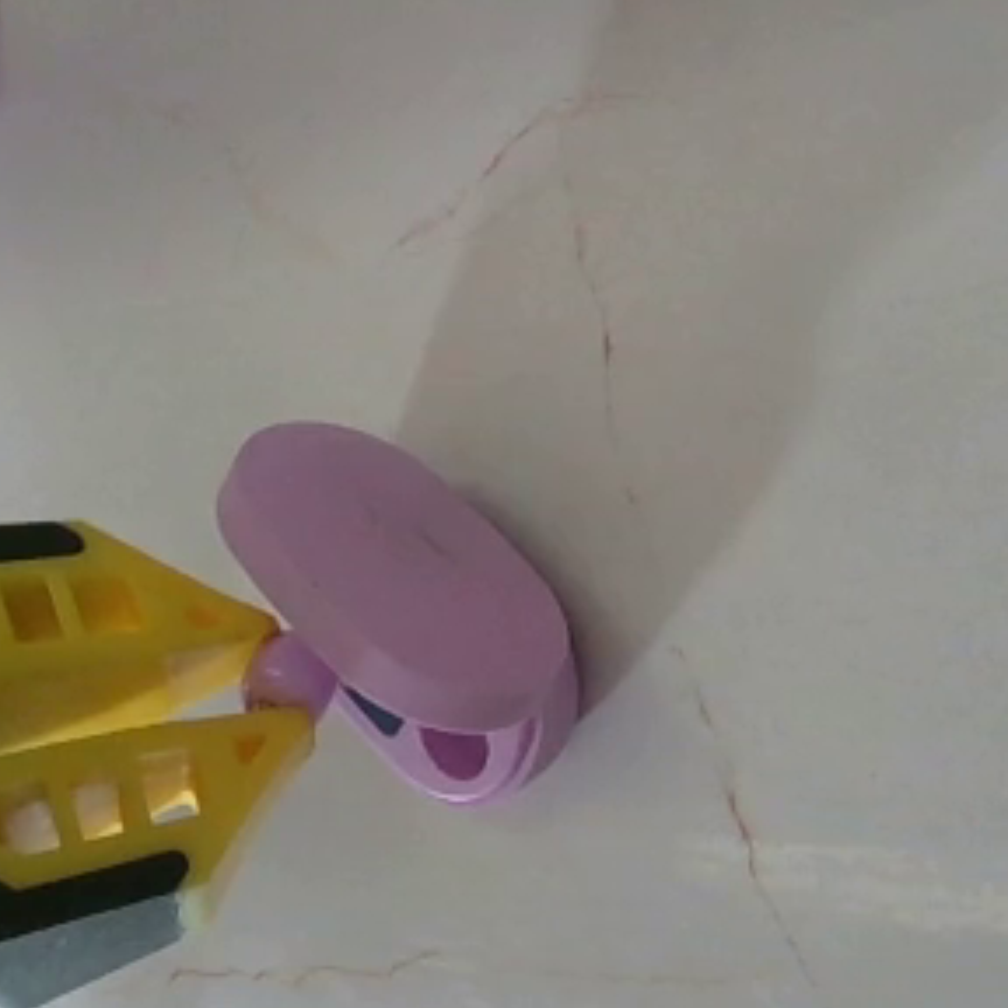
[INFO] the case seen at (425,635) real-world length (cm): 7.0
